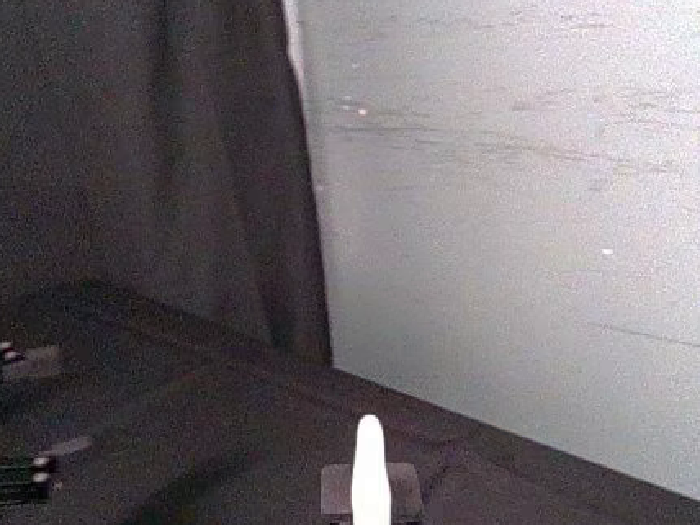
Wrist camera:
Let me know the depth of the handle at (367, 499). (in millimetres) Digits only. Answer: 140
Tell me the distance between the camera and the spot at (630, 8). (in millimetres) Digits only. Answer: 620
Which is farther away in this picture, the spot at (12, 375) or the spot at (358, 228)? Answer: spot at (358, 228)
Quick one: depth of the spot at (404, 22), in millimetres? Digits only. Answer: 772
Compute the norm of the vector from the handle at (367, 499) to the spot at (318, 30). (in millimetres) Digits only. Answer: 804
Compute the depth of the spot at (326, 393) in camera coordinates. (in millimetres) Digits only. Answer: 568
